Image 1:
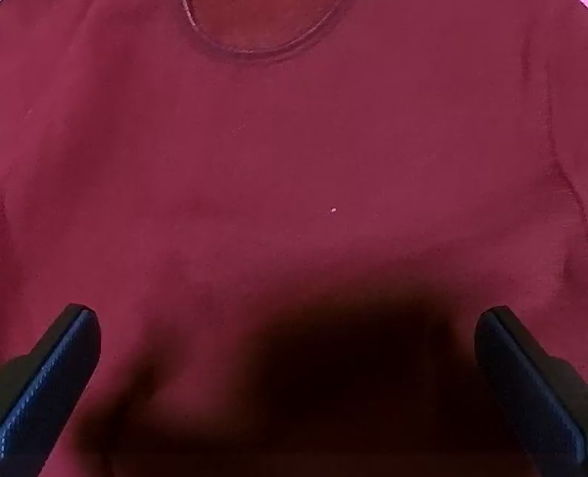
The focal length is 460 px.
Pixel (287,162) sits 187 mm from the camera.
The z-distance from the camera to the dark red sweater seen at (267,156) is 189 mm.
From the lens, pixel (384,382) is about 152 mm away.
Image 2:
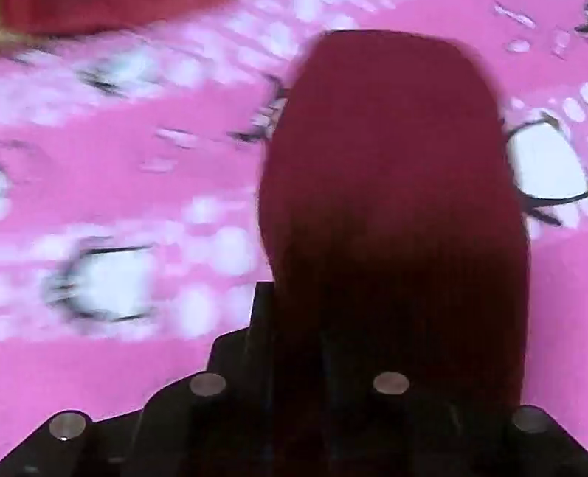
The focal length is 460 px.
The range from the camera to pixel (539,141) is 158 mm.
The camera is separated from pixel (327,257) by 129 mm.
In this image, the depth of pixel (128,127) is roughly 227 mm.
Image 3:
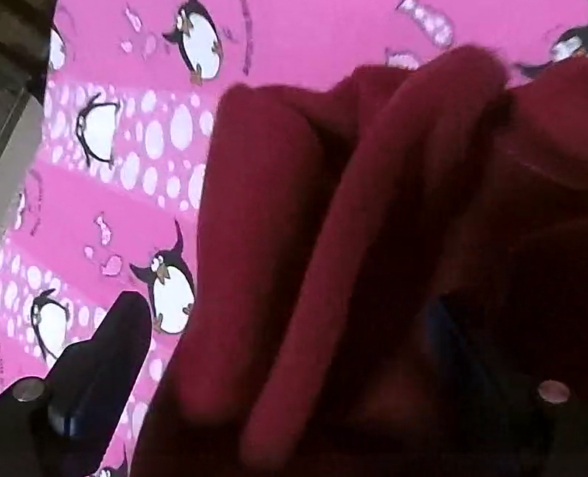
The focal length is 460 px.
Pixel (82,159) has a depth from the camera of 297 mm.
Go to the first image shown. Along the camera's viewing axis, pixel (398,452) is 140 mm out.
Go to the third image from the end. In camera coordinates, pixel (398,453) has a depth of 140 mm.
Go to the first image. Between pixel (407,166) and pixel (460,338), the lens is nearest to pixel (460,338).
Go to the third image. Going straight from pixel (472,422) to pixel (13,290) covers 347 mm.
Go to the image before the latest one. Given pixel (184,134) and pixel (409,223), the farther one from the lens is pixel (184,134).
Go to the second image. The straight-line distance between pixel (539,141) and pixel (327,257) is 102 mm.
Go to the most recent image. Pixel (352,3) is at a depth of 160 mm.
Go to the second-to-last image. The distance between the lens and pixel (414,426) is 71 mm.
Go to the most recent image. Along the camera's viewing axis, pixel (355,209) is 109 mm out.
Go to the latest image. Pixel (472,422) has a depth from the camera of 82 mm.
